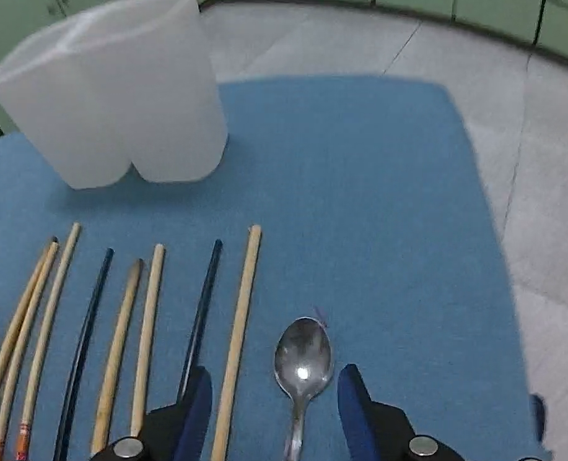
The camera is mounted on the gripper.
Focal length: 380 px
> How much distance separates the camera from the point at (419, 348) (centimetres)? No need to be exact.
Approximately 17 cm.
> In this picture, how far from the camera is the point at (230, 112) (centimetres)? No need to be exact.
Approximately 31 cm.
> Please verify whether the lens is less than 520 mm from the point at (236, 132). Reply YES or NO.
YES.
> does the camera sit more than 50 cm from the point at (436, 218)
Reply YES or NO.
NO.
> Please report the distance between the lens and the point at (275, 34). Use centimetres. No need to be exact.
Approximately 151 cm.
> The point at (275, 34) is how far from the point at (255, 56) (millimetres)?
Approximately 207 mm.
